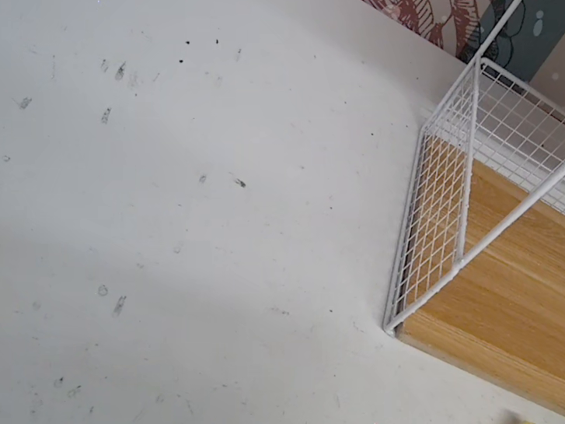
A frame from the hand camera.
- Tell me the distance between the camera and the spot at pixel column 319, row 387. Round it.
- 0.29 meters
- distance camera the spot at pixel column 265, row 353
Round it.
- 0.29 meters
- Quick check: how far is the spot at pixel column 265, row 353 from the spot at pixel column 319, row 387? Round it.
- 0.04 meters
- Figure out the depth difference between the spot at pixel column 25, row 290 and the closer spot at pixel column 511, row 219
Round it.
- 0.05 meters
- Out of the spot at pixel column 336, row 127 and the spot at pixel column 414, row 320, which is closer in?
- The spot at pixel column 414, row 320
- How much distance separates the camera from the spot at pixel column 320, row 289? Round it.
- 0.33 meters
